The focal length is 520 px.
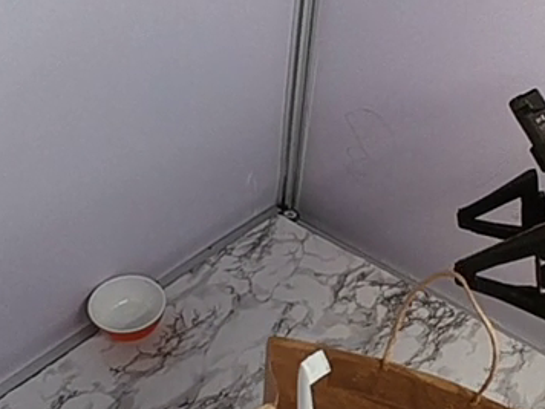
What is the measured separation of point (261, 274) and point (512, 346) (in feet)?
1.45

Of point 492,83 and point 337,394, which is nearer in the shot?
point 337,394

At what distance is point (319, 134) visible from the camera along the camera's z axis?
98.1 centimetres

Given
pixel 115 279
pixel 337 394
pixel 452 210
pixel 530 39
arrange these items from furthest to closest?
pixel 452 210 > pixel 115 279 > pixel 530 39 > pixel 337 394

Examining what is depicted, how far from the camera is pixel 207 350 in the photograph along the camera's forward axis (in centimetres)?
74.3

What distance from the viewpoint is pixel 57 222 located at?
0.66m

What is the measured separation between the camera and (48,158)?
0.61m

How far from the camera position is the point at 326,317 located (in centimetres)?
80.9

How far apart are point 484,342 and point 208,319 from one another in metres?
0.45

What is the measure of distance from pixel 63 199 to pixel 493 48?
641 mm

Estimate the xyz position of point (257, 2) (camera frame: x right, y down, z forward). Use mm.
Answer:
(-27, -324, 791)

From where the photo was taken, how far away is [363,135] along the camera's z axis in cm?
91.2

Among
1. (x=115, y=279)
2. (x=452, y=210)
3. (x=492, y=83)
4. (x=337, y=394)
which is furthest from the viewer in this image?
(x=452, y=210)

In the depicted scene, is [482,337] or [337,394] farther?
[482,337]

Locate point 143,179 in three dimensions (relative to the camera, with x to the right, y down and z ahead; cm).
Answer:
(-19.4, -3.7, 76.0)

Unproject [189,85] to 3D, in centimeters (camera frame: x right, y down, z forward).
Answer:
(-12.6, -17.8, 75.6)

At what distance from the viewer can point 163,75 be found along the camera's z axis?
70.8 centimetres

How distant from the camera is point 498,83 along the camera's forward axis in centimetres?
70.4

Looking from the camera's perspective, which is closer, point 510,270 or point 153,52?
point 153,52

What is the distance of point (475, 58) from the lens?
71.3 cm

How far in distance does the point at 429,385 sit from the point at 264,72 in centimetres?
65.2

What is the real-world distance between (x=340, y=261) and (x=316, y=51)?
382 millimetres

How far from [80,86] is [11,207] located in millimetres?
173
